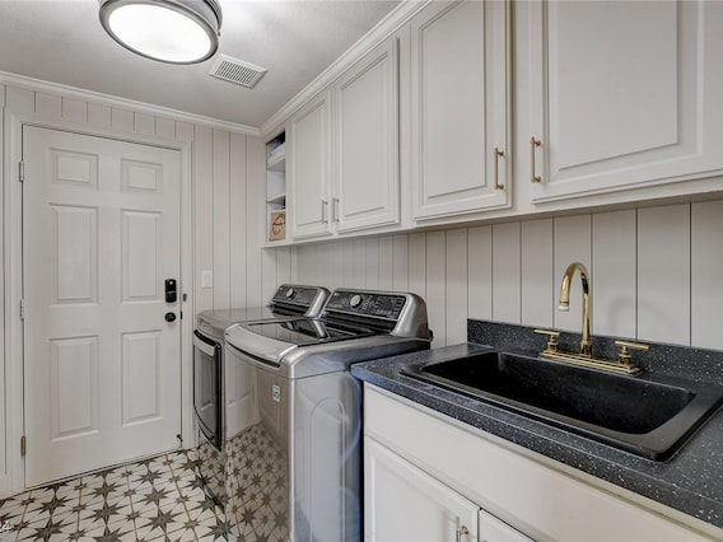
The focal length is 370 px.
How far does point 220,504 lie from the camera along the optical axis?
6.02ft

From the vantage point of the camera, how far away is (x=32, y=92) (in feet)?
6.37

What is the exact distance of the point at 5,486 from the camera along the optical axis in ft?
6.11

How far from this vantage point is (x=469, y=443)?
34.3 inches

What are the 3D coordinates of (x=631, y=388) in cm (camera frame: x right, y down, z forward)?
(73, 32, 103)

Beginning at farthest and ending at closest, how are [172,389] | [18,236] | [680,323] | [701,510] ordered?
[172,389] → [18,236] → [680,323] → [701,510]

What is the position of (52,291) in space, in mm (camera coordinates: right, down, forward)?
(-1768, 121, 2025)

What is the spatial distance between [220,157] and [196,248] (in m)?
0.67

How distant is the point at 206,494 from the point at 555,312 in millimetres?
1945

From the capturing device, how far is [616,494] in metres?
0.64

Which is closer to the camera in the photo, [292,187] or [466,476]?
[466,476]

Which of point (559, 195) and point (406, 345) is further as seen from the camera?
point (406, 345)

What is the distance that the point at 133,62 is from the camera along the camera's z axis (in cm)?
177

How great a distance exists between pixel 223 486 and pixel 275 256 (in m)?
1.56

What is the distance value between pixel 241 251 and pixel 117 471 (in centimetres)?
155

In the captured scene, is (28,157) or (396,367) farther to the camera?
(28,157)

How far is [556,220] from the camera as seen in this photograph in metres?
1.32

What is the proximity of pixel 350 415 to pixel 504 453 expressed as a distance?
588 mm

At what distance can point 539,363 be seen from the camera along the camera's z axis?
1.23 metres

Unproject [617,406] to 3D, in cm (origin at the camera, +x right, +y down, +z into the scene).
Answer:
(72, 38, 106)

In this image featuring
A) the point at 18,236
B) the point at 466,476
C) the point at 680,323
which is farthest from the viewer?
the point at 18,236

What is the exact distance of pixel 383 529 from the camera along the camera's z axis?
113 cm

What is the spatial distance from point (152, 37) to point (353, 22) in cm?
77
